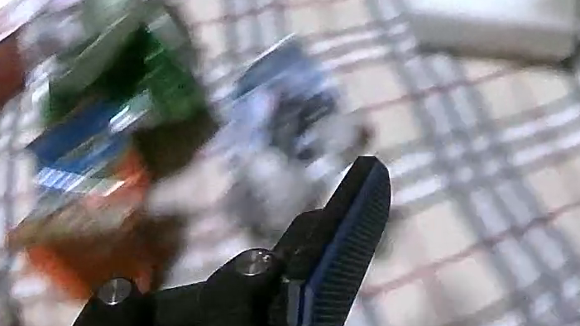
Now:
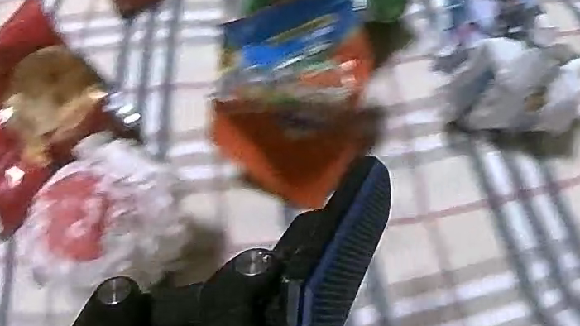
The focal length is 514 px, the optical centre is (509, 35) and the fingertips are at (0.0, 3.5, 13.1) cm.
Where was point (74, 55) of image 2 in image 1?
out of view
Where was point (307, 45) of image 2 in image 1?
[91, 162]
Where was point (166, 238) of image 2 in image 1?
out of view
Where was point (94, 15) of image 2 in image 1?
out of view
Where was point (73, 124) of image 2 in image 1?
out of view
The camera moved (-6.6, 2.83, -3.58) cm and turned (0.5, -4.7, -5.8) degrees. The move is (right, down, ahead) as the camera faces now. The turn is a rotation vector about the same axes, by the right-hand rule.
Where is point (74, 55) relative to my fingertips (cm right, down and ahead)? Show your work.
Match in image 1: out of view, so can't triangulate
Depth by eye ≈ 13.7 cm
Right of the camera ≈ -15.9 cm
Down from the camera ≈ 0.7 cm
Offset = (right, down, depth) − fingertips = (-15.9, 0.7, 13.7) − (0.0, 3.5, 13.1) = (-15.9, -2.8, 0.6) cm
Between the fingers? no
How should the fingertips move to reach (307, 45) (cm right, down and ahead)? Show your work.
Match in image 1: (91, 162)
Lens distortion: too large to triangulate
Depth by eye ≈ 17.7 cm
Right of the camera ≈ -7.4 cm
Down from the camera ≈ 0.3 cm
Offset = (right, down, depth) − fingertips = (-7.4, 0.3, 17.7) − (0.0, 3.5, 13.1) = (-7.4, -3.2, 4.6) cm
Between the fingers? no
